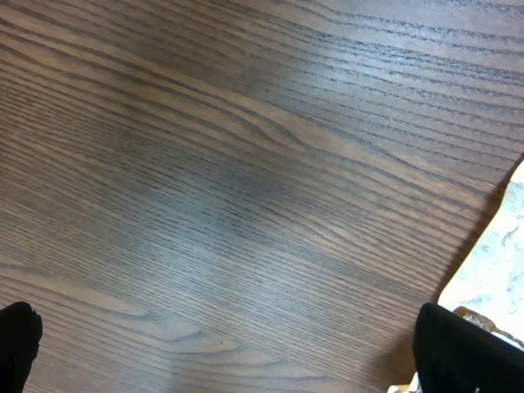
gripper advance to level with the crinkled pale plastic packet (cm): 8.2
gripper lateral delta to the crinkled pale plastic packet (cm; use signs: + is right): +15.9
